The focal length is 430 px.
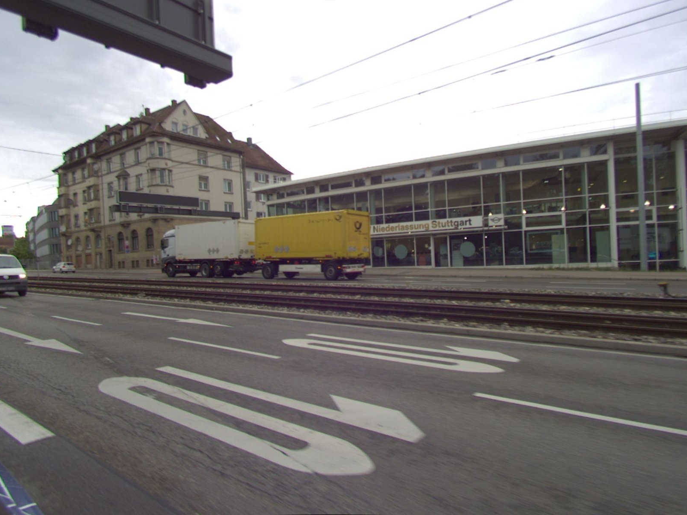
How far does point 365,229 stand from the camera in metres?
23.9

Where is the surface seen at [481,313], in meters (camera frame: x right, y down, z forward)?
(3.26, 1.28, 10.22)

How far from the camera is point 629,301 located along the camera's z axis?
11.9 metres

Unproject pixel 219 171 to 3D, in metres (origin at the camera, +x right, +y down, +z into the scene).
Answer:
(-17.36, -11.68, 59.51)

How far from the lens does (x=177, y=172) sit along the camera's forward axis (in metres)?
54.0

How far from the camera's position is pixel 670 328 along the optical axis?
811 centimetres

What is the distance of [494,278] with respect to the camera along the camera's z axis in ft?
82.5

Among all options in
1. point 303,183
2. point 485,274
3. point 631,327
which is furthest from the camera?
point 303,183

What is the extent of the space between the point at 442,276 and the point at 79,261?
60.3 metres

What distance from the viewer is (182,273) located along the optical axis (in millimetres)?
32987

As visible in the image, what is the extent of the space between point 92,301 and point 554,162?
28.5 m

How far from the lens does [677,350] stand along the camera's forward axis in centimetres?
639

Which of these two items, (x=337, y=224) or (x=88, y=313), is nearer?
(x=88, y=313)

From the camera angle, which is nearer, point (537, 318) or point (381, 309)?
point (537, 318)

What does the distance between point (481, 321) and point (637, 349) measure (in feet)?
9.73

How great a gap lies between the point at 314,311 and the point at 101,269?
2318 inches

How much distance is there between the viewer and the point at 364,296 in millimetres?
15198

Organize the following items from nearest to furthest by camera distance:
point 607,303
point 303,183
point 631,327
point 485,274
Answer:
point 631,327 → point 607,303 → point 485,274 → point 303,183

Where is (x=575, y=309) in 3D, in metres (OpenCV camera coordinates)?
(5.95, 1.30, 11.18)

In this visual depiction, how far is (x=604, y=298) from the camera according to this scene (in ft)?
41.6

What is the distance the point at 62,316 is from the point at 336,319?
8.46m

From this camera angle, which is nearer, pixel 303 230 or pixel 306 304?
pixel 306 304

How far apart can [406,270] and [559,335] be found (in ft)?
87.6
